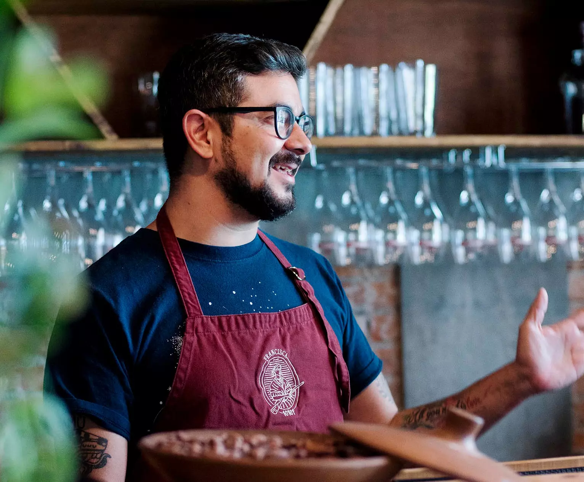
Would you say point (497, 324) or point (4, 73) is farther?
point (497, 324)

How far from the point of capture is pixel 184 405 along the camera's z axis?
1.22m

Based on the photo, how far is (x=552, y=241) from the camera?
8.03 feet

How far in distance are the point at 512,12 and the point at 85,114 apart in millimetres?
1784

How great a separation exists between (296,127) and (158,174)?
115cm

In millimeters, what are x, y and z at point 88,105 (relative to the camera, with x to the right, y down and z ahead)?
(-576, -385, 1854)

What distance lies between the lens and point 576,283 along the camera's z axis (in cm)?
286

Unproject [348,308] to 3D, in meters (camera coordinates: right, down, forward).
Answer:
(0.14, 0.16, 1.57)

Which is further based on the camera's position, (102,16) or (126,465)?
(102,16)

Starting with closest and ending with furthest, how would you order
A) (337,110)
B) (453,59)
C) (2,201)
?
(2,201), (337,110), (453,59)

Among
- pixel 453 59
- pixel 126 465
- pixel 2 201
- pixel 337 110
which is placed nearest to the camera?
pixel 2 201

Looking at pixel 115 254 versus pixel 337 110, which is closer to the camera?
pixel 115 254

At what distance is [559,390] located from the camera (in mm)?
2738

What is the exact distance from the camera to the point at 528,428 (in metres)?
2.75

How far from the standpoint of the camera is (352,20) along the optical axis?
268cm

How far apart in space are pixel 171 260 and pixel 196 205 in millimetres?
141

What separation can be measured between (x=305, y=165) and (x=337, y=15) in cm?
69

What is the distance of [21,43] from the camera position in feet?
1.27

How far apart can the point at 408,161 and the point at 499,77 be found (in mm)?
646

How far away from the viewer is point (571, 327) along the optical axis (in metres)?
1.11

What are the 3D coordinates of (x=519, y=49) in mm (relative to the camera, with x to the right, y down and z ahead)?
(951, -803, 2738)

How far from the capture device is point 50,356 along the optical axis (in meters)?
1.12

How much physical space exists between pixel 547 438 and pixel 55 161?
2.27 meters
